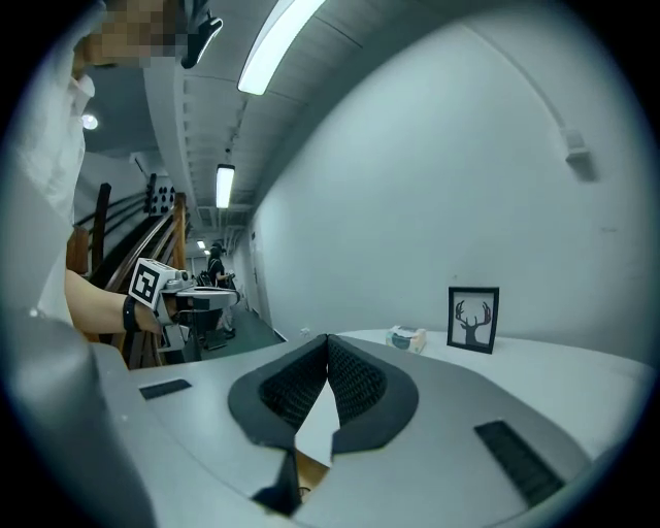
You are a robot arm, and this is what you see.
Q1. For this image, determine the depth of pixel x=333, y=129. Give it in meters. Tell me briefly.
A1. Somewhere near 0.903 meters.

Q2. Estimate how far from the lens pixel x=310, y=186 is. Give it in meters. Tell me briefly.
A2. That's 1.186 meters.

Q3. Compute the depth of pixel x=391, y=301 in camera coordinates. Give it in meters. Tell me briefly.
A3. Looks like 0.711 meters.

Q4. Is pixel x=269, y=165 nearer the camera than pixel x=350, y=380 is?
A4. No.

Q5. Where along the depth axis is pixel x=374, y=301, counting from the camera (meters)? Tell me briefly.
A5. Approximately 0.792 meters.

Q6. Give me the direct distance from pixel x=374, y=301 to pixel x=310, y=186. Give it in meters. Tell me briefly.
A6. Around 0.985 meters, point to point.

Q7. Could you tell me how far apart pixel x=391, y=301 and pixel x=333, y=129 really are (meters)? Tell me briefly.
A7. That's roughly 1.162 meters.

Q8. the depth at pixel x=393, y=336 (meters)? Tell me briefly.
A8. I'd say 0.477 meters.

